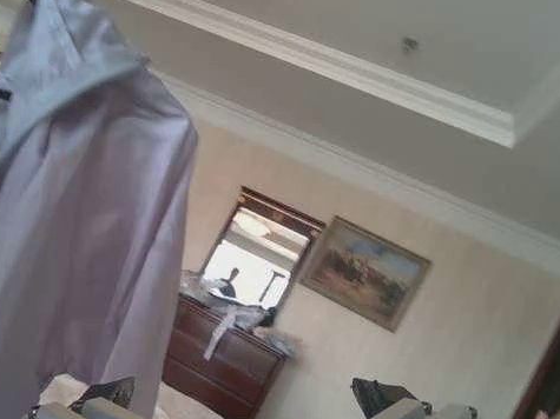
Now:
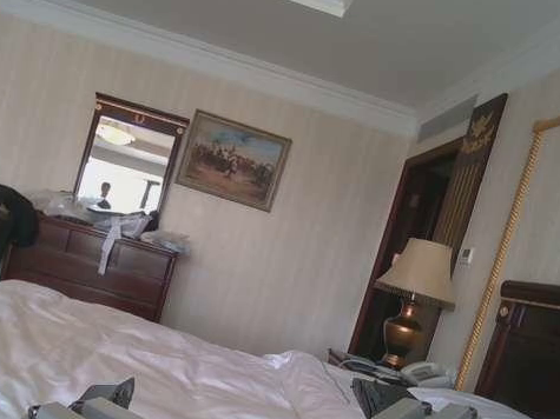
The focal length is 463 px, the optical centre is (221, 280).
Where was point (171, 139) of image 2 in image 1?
[305, 239]
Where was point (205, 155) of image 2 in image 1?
[336, 262]
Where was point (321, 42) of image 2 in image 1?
[481, 169]
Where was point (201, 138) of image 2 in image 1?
[334, 244]
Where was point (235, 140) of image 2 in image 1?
[369, 252]
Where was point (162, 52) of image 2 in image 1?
[312, 158]
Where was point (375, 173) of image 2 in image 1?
[526, 314]
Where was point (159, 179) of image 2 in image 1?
[286, 273]
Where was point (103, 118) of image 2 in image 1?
[242, 209]
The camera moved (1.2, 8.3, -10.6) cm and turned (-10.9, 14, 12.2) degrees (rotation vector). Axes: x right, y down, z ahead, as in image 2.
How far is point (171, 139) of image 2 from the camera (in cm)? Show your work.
Same point in image 1: (305, 239)
Lens distortion: small
Without the rotation = (305, 239) rotated by (10.9, -14, -12.2) degrees = (172, 144)
Shift in y = 144 - 139 = 5 px, too small to triangulate
Depth by eye ≈ 368.2 cm
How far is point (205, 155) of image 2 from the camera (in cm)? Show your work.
Same point in image 1: (336, 262)
Lens distortion: small
Without the rotation = (336, 262) rotated by (10.9, -14, -12.2) degrees = (207, 162)
Shift in y = 162 - 155 = 7 px, too small to triangulate
Depth by eye ≈ 374.1 cm
